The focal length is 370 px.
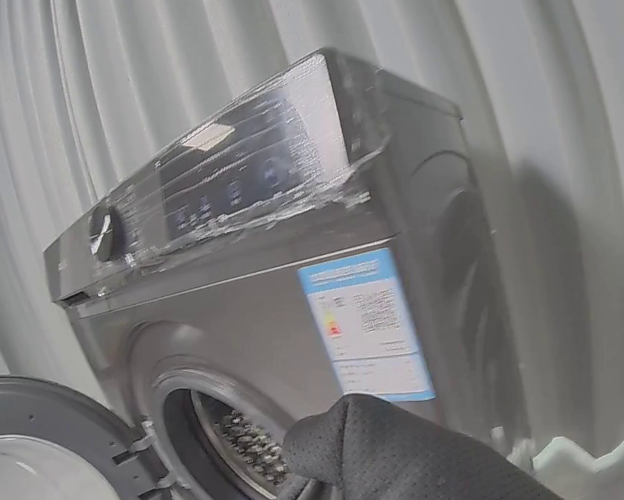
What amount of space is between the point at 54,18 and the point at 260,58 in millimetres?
1130

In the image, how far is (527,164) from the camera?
655 mm

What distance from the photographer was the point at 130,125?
1.125m

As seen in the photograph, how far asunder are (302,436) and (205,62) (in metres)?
1.087

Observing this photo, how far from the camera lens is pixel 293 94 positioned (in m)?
0.232

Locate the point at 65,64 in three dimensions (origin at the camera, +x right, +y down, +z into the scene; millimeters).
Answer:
(-950, -709, 1212)

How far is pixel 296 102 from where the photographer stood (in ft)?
0.757

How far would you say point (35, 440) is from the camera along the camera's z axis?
46.0 centimetres

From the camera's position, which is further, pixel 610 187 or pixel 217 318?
pixel 610 187

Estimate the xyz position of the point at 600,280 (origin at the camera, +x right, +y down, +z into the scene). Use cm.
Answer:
(56.5, 5.5, 59.8)

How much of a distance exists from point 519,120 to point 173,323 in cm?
69.1

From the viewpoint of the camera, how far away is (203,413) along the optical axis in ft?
1.883

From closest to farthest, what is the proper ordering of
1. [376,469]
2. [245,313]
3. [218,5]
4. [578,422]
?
[376,469] → [245,313] → [578,422] → [218,5]

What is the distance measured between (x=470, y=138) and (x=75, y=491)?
944mm

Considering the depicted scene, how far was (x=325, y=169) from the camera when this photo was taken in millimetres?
222

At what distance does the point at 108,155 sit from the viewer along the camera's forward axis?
47.73 inches

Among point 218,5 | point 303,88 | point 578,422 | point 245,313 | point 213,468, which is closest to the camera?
point 303,88

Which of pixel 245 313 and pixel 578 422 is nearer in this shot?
pixel 245 313

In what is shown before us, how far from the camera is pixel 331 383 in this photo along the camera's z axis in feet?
0.919

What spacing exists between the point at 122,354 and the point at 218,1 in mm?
859

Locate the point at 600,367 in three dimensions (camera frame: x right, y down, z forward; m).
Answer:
(0.608, 0.247, 0.621)

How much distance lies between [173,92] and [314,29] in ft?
1.711

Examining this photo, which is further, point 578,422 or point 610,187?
point 578,422
